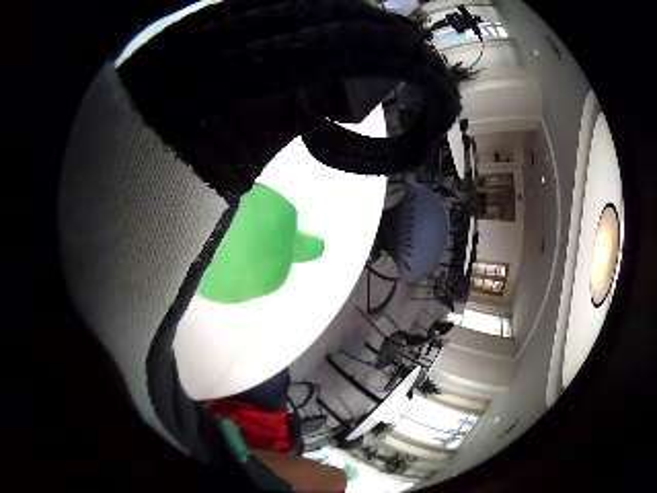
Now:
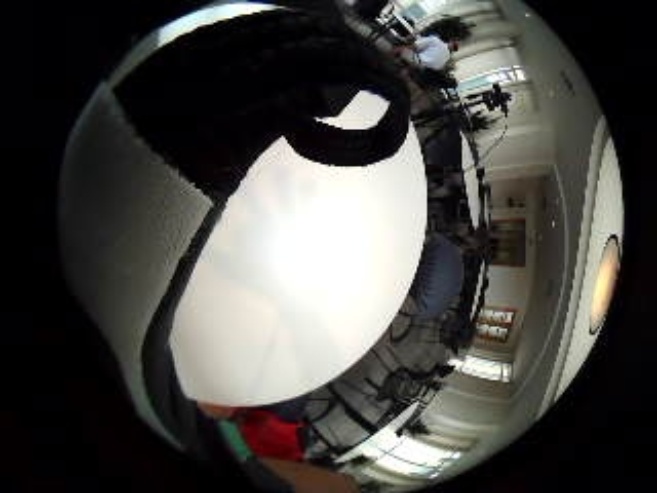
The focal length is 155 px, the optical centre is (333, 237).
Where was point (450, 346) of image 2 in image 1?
[446, 302]
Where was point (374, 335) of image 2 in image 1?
[323, 318]
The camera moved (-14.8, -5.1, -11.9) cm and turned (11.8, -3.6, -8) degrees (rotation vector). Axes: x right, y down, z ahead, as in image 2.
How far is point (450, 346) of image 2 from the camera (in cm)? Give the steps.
Same point in image 1: (446, 302)
Lens distortion: too large to triangulate
Depth by eye ≈ 185.6 cm
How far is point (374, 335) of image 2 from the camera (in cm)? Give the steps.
Same point in image 1: (323, 318)
Lens distortion: too large to triangulate
Depth by eye ≈ 38.7 cm
